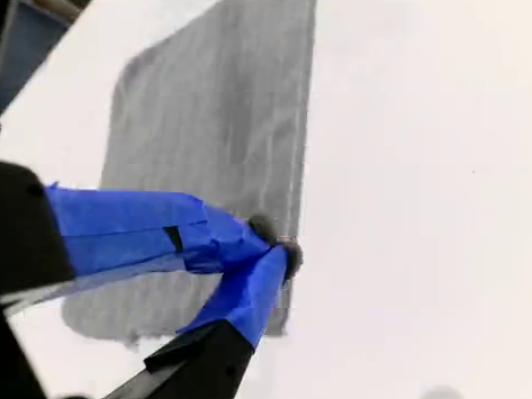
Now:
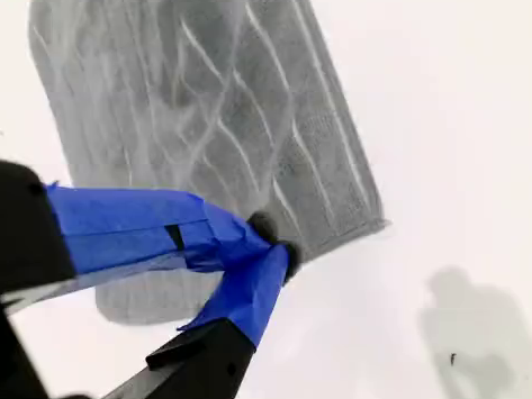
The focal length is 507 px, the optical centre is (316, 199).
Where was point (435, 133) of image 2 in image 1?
[320, 217]
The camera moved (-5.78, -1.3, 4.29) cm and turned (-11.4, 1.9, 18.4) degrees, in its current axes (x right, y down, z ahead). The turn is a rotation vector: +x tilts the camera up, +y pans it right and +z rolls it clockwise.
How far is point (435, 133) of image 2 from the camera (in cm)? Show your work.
In image 1: (320, 217)
Lens distortion: small
Without the rotation = (320, 217) rotated by (11.4, -1.9, -18.4) degrees = (293, 118)
Shift in x = 293 − 435 = -142 px
Pixels from centre = 293 − 316 = -23 px
Depth = (focal length × move right − pixels from centre × move ahead) ÷ shift = (507 × (-5.78) − (-23) × 4.29) ÷ (-142) = (-2930.46 − (-98.67)) ÷ (-142) = -2831.79 ÷ (-142) = 19.9 cm
